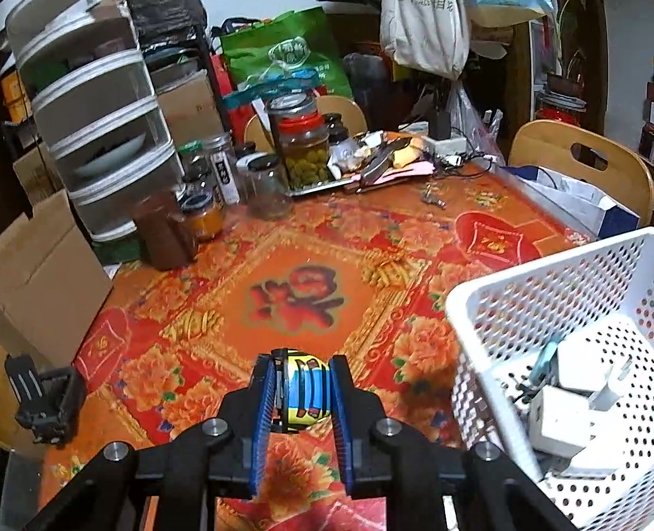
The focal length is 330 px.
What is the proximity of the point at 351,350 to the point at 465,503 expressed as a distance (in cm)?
30.0

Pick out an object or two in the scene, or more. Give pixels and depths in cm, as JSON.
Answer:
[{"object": "red flowered tablecloth", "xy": [288, 296], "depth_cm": 43.6}, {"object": "cardboard box", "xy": [33, 275], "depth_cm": 32.5}, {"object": "white perforated basket", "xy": [548, 264], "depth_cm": 23.3}, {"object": "plastic drawer tower", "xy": [97, 122], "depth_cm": 42.3}]

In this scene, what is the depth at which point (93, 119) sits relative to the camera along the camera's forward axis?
0.419m

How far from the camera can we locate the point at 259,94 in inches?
38.46

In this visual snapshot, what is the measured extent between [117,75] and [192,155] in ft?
0.826

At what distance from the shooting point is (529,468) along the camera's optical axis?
0.384 ft

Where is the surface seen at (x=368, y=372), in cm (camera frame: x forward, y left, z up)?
(32.8, -4.5, -11.2)

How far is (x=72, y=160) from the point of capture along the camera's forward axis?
0.454 metres

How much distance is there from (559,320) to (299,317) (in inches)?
12.12

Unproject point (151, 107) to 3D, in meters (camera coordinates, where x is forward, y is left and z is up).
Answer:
(0.502, 0.327, 0.310)

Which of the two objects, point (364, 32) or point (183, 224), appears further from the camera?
point (364, 32)

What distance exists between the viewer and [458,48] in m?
0.667

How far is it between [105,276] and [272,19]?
96.8 cm

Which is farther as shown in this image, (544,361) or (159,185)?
(159,185)

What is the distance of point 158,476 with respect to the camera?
5.7 cm

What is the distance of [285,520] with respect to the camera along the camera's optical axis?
0.215 metres

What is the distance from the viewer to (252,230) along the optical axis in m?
0.587

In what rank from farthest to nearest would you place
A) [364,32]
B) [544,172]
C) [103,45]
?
1. [364,32]
2. [544,172]
3. [103,45]
